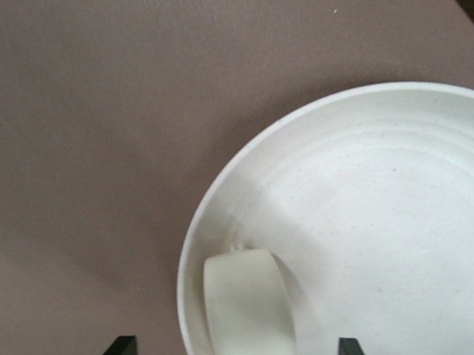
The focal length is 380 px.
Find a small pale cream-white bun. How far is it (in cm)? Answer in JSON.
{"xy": [248, 309], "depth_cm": 16.0}
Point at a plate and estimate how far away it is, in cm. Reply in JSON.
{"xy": [409, 205], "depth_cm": 18.3}
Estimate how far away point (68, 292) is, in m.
0.206
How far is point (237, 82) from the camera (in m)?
0.177
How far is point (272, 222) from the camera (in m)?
0.188
